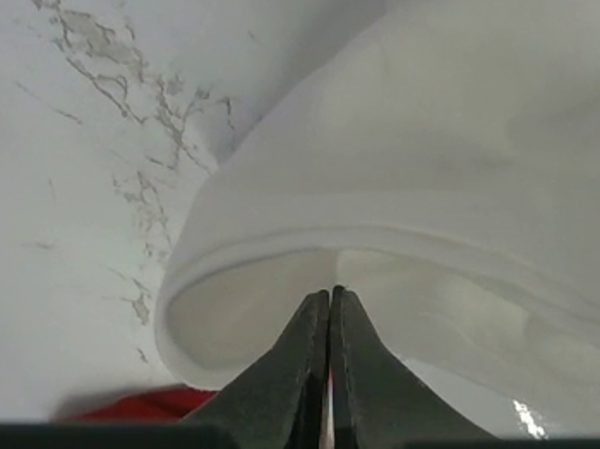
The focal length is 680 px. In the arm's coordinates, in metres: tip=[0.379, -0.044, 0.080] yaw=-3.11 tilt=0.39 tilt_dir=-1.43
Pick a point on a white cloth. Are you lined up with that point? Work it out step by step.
White cloth: at (583, 172)
Spot straight below the gripper: (336, 221)
Gap right in the image ≈ 0.068 m
Gap up in the image ≈ 0.010 m
Image right, in the arm's axes = (cos(yaw), sin(yaw)) = (cos(-3.11), sin(-3.11)) = (-1.000, -0.032)
Image up, in the arm's axes = (-sin(yaw), cos(yaw)) = (0.032, -1.000)
Move = gap right · image right + gap up · image up = 0.068 · (-1.000, -0.032) + 0.010 · (0.032, -1.000) = (-0.068, -0.012) m
New position = tip + move = (0.379, -0.044) + (-0.068, -0.012) = (0.311, -0.056) m
Length of the move = √((-0.068)² + (-0.012)²) = 0.069 m
Lined up (within 0.02 m)? 0.069 ≥ 0.02, so no
